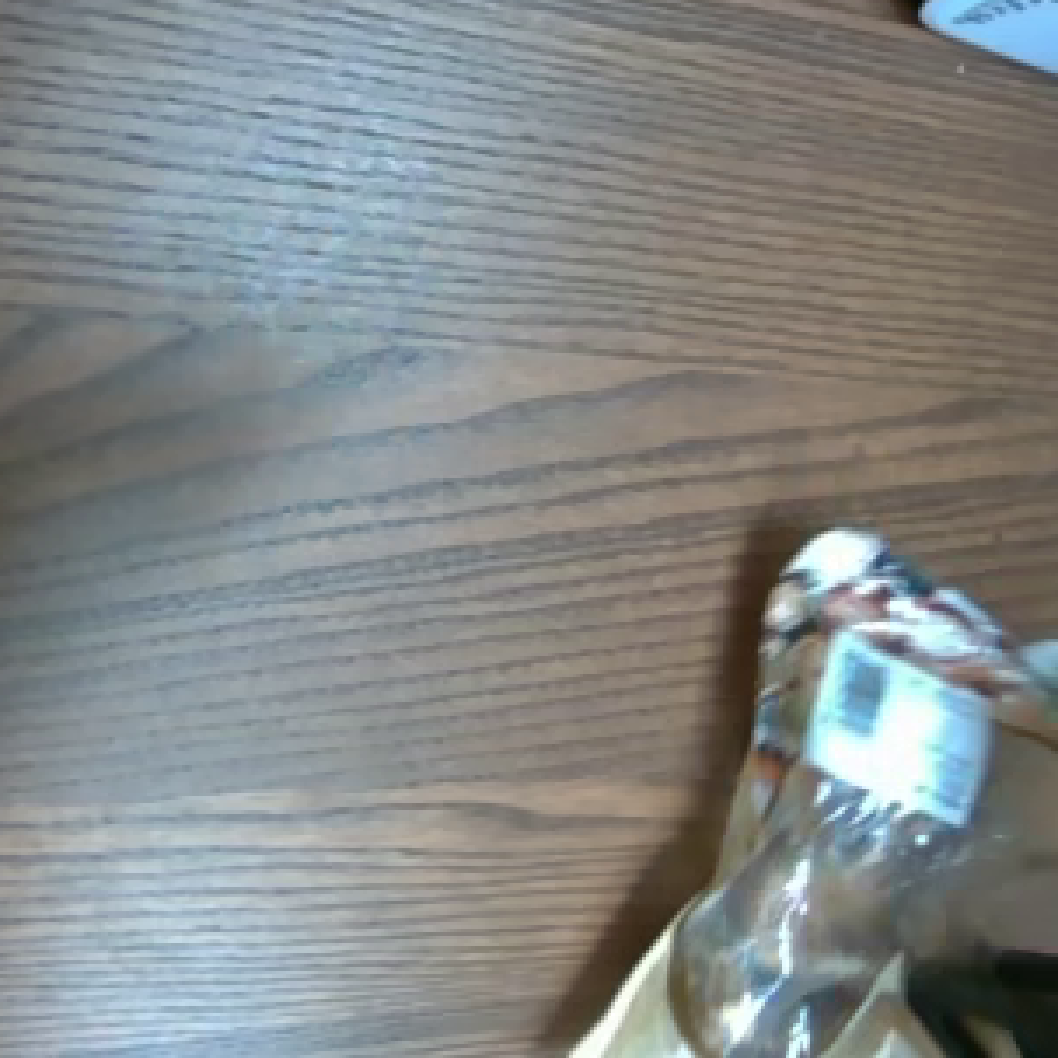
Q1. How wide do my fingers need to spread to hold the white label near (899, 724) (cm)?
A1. about 4.7 centimeters

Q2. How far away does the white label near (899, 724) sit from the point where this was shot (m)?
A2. about 0.311 meters

